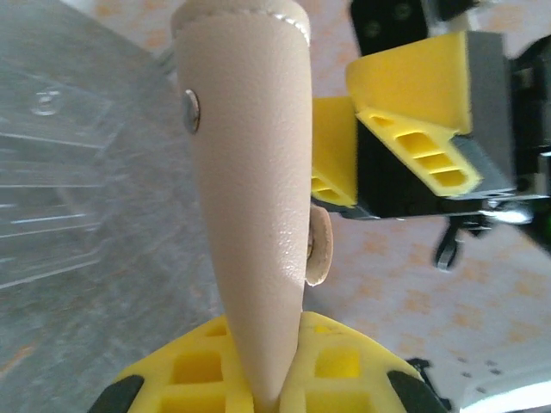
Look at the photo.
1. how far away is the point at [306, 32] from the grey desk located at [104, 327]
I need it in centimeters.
27.9 centimeters
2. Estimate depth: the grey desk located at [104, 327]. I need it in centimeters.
26.6 centimeters
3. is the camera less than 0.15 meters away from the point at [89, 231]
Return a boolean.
False
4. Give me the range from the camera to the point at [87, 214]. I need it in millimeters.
322 millimeters
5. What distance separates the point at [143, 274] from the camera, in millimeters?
336 millimeters
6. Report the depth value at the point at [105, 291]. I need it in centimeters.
28.8 centimeters
